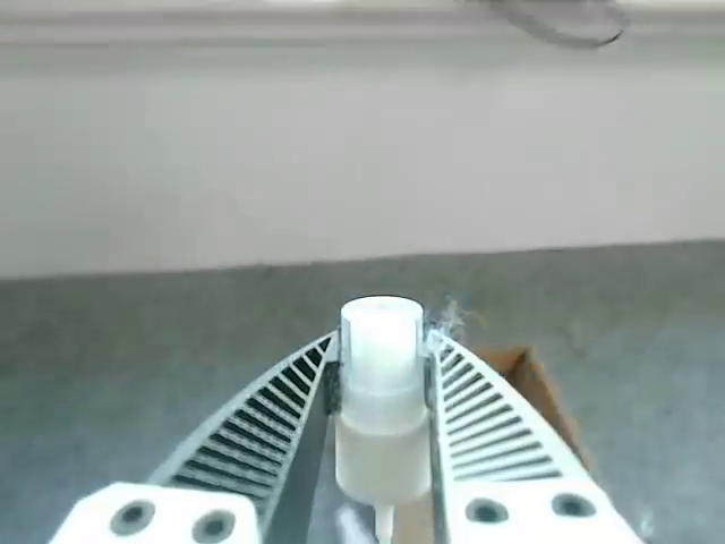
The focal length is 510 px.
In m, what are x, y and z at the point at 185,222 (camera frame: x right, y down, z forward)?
(-0.172, -0.047, 0.499)

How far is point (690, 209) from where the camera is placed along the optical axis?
1.835 feet

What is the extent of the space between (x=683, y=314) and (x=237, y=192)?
1.507 feet

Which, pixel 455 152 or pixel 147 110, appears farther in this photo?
pixel 455 152

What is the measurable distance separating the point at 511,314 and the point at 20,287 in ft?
1.628

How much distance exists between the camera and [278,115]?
17.04 inches

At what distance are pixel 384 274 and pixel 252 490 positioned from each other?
18.25 inches

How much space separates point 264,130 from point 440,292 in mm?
235

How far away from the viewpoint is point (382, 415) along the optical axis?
0.409 ft

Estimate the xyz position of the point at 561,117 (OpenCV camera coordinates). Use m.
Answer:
(0.179, -0.138, 0.461)

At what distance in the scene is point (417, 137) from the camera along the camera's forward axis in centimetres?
46.1

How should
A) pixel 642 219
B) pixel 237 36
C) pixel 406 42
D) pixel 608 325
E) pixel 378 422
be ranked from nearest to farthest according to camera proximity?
pixel 378 422 < pixel 237 36 < pixel 406 42 < pixel 608 325 < pixel 642 219

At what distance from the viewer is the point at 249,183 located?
476 millimetres

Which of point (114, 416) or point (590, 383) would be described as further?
point (590, 383)

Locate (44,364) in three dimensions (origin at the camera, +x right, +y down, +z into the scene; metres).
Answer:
(-0.284, 0.083, 0.459)

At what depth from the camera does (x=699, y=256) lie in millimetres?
577

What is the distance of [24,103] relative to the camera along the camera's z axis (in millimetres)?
405

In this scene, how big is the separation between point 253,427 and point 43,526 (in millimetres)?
370

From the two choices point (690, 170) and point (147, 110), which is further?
point (690, 170)

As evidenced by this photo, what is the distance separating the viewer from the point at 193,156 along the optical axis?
453mm

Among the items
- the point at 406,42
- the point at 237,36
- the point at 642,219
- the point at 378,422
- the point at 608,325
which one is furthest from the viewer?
the point at 642,219

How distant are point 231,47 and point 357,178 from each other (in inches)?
6.19

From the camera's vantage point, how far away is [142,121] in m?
0.426
